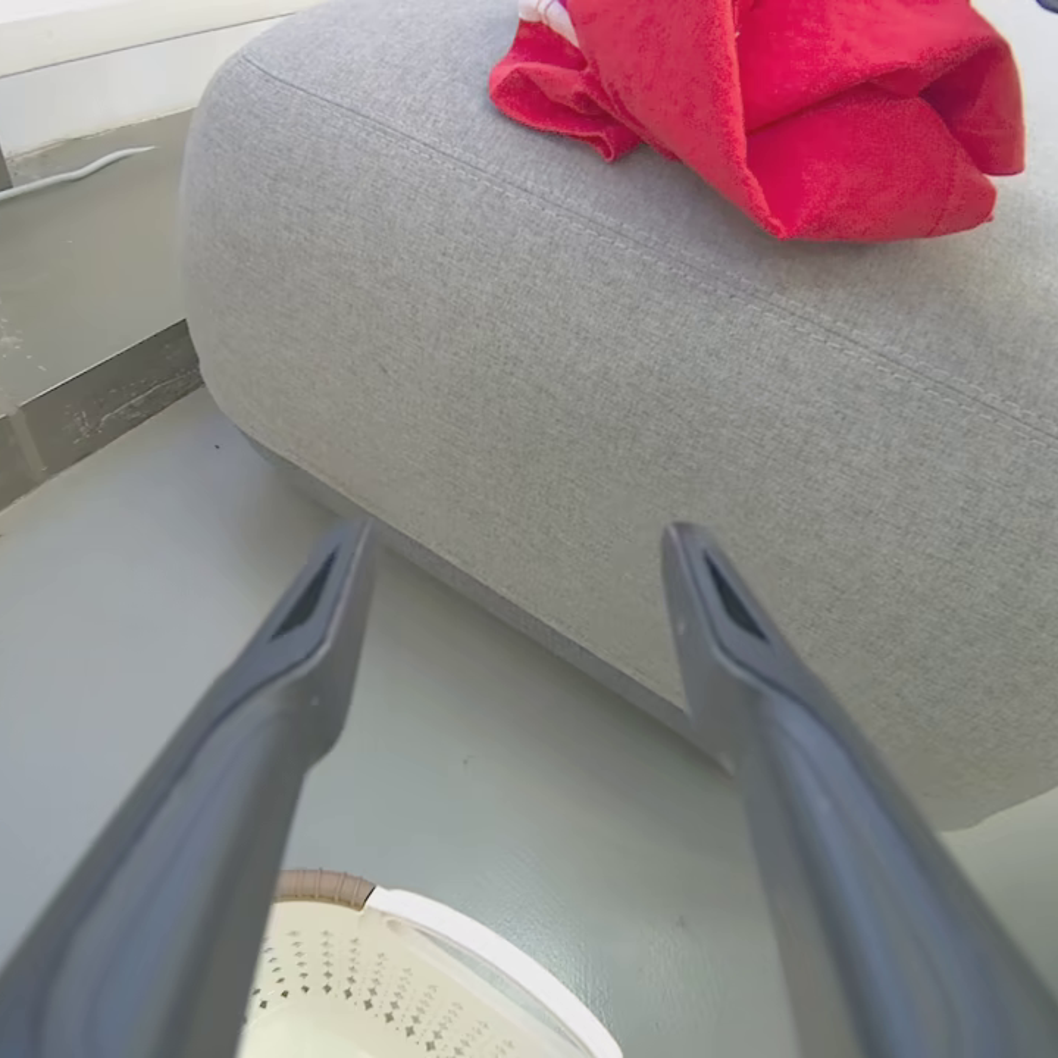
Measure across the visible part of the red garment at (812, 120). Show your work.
Actual size ≈ 18.6 cm
Edges: (517, 120), (1021, 120)
Apparent size = 1021 - 517 = 504 px
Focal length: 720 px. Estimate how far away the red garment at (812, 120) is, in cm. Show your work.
Depth = focal length × actual size / apparent size = 720 × 18.6 / 504 = 26.6 cm
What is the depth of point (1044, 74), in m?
0.45
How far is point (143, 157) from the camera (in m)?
0.76
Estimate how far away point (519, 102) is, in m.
0.31
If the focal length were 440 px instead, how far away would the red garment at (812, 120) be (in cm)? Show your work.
Depth = focal length × actual size / apparent size = 440 × 18.6 / 504 = 16.2 cm
